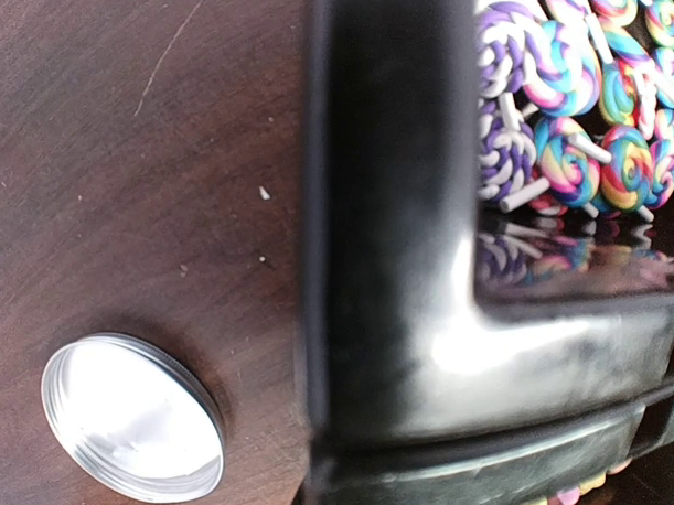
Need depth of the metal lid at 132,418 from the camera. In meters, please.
It's 0.135 metres away.
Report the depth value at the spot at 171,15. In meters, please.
Roughly 0.102 metres from the viewpoint.
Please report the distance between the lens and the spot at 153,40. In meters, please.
Estimated at 0.104 metres.
